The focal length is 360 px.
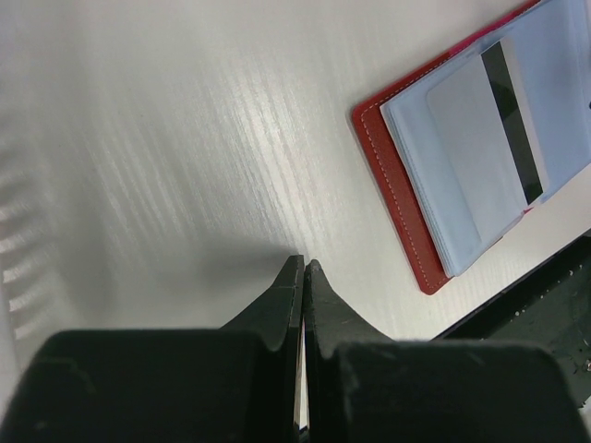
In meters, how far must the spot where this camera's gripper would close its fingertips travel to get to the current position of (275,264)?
0.01

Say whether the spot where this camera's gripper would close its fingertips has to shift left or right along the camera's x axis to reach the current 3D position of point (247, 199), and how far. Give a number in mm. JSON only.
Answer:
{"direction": "left", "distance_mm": 21}

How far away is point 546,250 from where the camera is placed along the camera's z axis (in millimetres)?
229

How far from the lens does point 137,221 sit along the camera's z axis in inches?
4.86

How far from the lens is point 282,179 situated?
143 mm

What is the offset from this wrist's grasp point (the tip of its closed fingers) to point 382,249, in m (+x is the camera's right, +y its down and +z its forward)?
(0.038, -0.006, 0.020)

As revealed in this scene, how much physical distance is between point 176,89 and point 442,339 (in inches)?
7.22

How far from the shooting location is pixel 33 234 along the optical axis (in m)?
0.11

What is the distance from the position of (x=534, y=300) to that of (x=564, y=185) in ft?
0.25

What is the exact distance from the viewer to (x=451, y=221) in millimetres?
175

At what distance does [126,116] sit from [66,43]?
0.03m

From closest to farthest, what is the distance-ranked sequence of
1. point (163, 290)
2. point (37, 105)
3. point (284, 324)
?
point (284, 324) → point (37, 105) → point (163, 290)

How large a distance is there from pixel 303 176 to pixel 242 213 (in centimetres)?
2.9

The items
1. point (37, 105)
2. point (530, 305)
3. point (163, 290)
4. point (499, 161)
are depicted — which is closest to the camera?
point (37, 105)

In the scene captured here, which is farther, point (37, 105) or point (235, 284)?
point (235, 284)

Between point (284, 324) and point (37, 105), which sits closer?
point (284, 324)

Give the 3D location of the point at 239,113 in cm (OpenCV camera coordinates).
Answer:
(-2.2, -3.9, 13.1)

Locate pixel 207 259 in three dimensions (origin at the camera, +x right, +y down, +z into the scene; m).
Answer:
(-0.035, 0.014, 0.136)

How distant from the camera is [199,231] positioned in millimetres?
133

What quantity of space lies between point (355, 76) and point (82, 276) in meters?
0.13

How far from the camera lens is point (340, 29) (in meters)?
0.14

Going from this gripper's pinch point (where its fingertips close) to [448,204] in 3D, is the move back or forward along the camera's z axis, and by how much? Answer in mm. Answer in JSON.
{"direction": "forward", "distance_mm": 23}

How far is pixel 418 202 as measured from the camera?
6.53 inches

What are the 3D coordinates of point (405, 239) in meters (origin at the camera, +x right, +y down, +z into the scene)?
(0.050, 0.008, 0.171)

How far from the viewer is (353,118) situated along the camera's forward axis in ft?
0.49

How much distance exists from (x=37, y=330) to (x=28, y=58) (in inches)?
3.31

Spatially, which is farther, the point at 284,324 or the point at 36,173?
the point at 36,173
